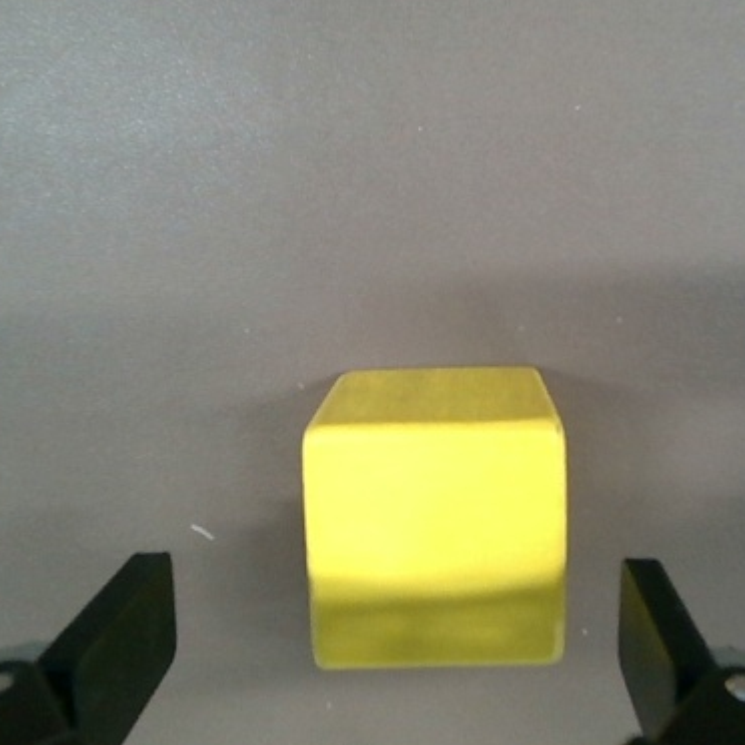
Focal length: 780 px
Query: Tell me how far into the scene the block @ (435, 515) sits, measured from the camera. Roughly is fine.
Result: Approx. 0.14 meters
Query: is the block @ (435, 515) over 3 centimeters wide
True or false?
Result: True
